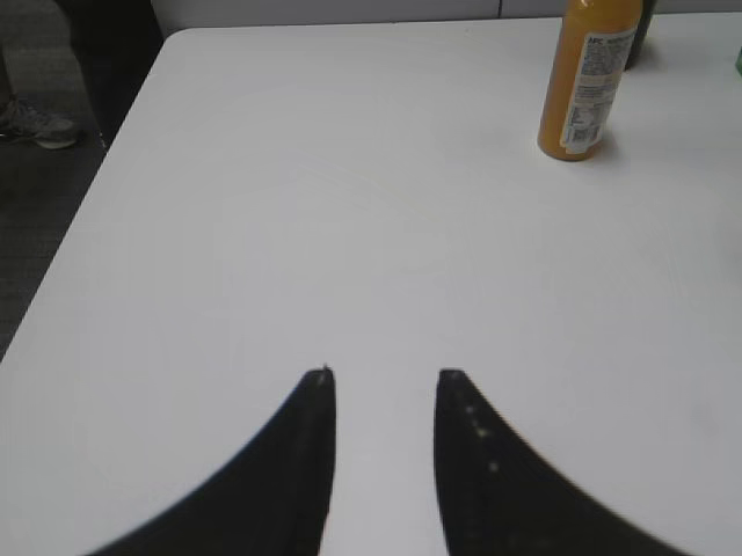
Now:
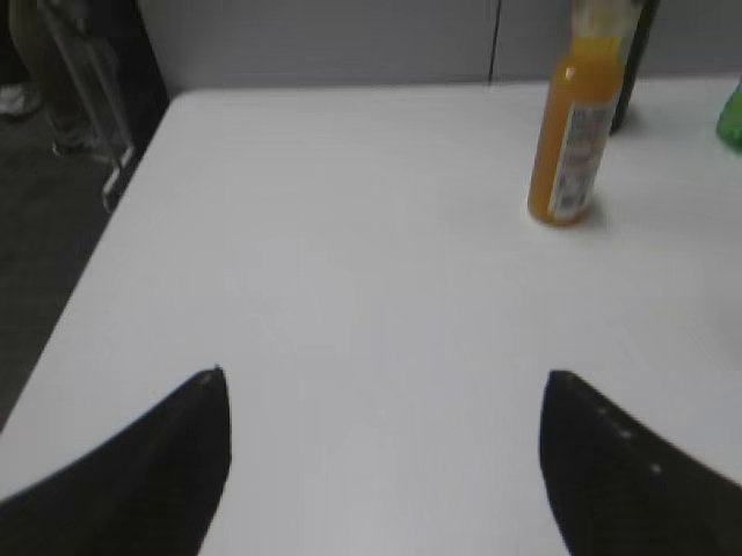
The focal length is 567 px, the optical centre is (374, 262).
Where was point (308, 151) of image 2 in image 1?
[310, 85]
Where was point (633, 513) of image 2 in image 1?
on the gripper
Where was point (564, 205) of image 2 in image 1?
[576, 139]
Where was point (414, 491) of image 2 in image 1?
[417, 423]
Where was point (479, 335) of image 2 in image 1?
[485, 272]
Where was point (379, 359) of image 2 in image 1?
[383, 296]
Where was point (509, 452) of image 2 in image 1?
[513, 386]
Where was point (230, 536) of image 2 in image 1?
hidden
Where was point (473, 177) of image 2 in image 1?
[482, 112]
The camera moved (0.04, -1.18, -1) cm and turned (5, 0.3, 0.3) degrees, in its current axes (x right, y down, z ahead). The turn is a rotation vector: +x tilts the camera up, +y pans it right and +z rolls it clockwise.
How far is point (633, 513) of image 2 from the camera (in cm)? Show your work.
Match in image 1: it moves with the camera, so can't triangulate
Estimated depth ≈ 8.1 cm
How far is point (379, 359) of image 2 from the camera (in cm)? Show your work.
Match in image 1: (383, 296)
Lens distortion: small
Without the rotation = (383, 296) rotated by (-5, -0.3, -0.3) degrees = (380, 346)
Disparity in y = 346 - 359 = -13 px
Pixels from centre = 346 - 262 = 84 px
Depth = (focal length * move down - pixels from centre * move ahead) / disparity = (567 * (-1.18) - 84 * (-1)) / (-13) = (-669.06 - (-84)) / (-13) = -585.06 / (-13) = 45.0 cm
